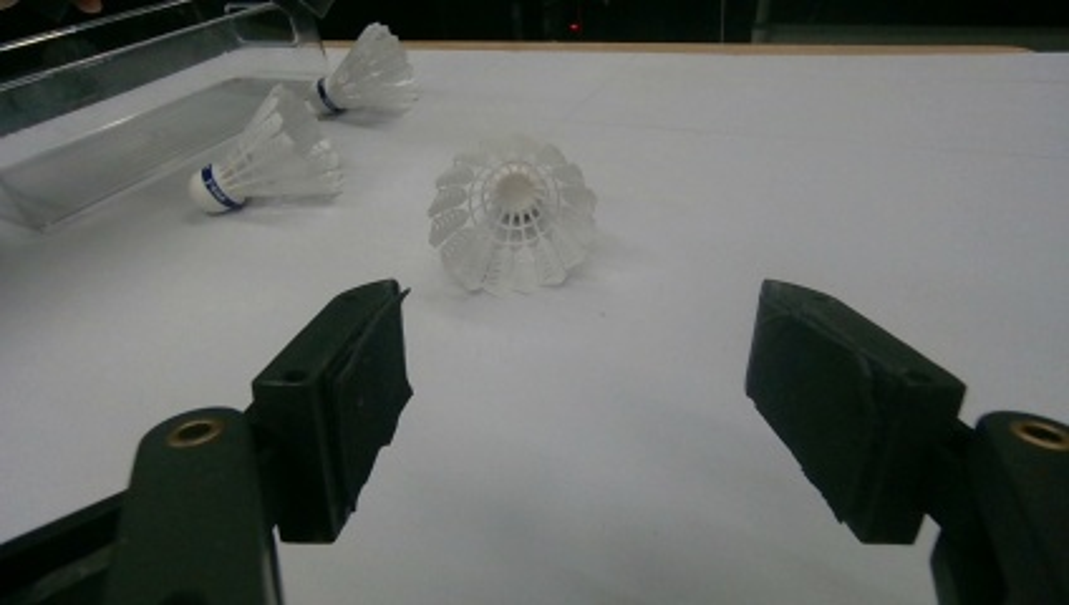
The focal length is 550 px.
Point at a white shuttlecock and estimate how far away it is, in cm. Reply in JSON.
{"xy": [513, 205], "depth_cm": 22.4}
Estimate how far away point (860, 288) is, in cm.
20.3
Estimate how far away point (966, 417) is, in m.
0.156
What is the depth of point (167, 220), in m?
0.313
